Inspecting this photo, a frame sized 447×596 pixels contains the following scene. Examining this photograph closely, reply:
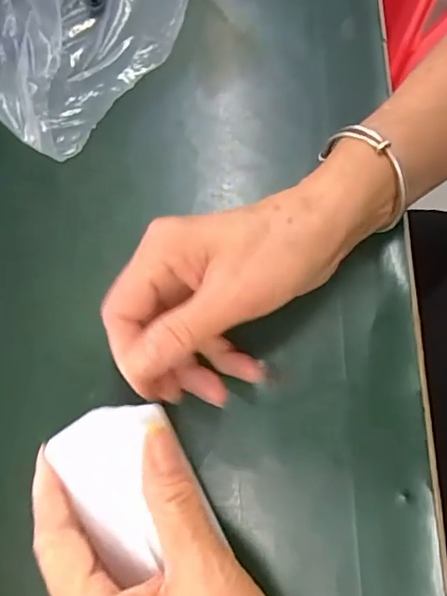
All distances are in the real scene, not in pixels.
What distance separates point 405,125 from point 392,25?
843 millimetres

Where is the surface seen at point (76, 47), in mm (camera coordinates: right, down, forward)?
(-105, -180, 364)

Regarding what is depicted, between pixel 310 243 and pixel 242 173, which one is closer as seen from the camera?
pixel 310 243

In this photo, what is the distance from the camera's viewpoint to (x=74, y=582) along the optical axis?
0.203 meters

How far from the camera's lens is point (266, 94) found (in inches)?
14.05

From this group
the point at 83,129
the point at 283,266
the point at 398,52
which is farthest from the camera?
the point at 398,52

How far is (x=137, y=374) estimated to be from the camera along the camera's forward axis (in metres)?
0.244

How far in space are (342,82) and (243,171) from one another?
91 mm

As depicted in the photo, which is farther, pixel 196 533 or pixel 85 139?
pixel 85 139

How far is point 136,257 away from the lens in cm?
24.4

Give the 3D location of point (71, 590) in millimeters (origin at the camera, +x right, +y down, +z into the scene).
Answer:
(-59, 111, 201)

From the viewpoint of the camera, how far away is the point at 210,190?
337mm

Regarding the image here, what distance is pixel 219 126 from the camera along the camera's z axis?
0.347 m

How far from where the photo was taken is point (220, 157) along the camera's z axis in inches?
13.41

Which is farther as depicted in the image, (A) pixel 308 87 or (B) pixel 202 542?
(A) pixel 308 87

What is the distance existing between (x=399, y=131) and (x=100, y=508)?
0.749ft

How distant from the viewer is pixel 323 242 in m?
0.243

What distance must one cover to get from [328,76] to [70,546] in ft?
1.029

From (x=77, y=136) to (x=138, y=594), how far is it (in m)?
0.258

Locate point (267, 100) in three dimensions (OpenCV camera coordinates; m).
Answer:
(0.027, -0.131, 0.355)

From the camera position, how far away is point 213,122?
348 millimetres

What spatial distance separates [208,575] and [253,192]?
216mm

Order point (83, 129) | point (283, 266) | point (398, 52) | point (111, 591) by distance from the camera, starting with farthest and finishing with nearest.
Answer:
1. point (398, 52)
2. point (83, 129)
3. point (283, 266)
4. point (111, 591)
